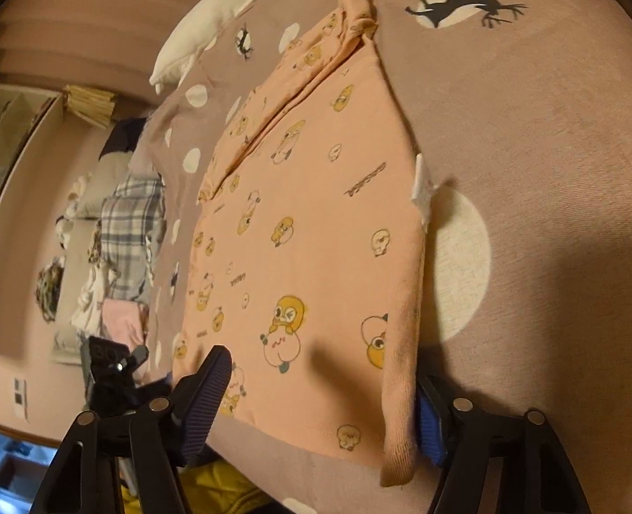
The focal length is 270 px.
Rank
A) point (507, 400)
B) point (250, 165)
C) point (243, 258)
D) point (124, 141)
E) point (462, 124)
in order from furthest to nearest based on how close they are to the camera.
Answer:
point (124, 141) > point (250, 165) > point (243, 258) > point (462, 124) > point (507, 400)

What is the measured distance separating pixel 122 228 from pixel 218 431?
3.241ft

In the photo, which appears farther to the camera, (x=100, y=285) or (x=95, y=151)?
(x=95, y=151)

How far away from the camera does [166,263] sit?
622mm

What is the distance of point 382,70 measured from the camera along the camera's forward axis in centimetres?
14.9

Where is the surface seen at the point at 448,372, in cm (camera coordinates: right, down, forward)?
(4.7, 3.9, 8.2)

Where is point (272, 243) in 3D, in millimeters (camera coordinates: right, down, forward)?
(-32, -10, 200)

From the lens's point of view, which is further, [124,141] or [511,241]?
[124,141]

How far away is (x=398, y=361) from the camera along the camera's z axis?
0.089 metres

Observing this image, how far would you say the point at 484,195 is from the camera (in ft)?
0.287

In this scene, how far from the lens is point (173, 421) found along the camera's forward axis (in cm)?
6.4

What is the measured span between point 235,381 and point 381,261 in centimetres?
15.1

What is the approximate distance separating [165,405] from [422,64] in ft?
0.672

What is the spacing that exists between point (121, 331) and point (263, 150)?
85.5 cm

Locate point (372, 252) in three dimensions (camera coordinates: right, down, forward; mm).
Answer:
(26, -2, 125)

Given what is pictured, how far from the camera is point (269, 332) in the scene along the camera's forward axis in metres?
0.173

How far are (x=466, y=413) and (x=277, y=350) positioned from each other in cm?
12.1

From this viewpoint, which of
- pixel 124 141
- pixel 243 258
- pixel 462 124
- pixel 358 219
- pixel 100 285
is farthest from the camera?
pixel 124 141

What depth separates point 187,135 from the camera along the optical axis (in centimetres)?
61.8

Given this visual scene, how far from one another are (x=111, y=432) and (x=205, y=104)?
708 millimetres

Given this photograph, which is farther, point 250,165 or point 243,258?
point 250,165

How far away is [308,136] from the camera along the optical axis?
0.197 meters

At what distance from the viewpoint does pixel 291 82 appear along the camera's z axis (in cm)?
25.4
